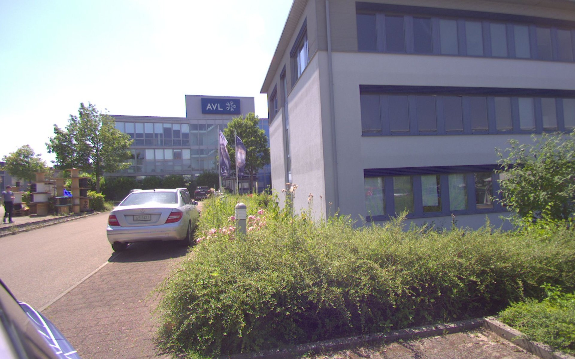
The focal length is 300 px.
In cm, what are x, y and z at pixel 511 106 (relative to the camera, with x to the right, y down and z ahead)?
(995, -302, 1298)

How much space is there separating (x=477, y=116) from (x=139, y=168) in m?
39.7

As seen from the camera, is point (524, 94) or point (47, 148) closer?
point (524, 94)

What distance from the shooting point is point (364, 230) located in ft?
37.0

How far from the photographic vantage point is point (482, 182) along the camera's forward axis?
12498 mm

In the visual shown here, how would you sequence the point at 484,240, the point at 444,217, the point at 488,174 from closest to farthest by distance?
the point at 484,240 < the point at 444,217 < the point at 488,174

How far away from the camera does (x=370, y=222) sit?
11.3m

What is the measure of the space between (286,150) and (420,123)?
8433 millimetres

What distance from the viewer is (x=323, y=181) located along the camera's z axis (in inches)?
443

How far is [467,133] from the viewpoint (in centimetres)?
1234

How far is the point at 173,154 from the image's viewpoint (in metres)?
42.5

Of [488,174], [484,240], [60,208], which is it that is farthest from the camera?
[60,208]

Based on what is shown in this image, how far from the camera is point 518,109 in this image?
13036 millimetres

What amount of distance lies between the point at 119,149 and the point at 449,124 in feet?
107

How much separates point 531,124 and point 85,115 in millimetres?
37261

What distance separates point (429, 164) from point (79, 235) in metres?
13.1

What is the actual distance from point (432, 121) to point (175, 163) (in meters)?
37.2

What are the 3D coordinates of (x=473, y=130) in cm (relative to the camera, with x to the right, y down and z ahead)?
(802, -195, 1258)

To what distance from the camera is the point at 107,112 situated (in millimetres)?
33105

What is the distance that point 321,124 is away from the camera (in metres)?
11.3

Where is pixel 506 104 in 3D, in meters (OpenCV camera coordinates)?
(9.86, -3.18, 13.18)

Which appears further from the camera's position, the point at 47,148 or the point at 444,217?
the point at 47,148

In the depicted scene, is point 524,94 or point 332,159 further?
point 524,94
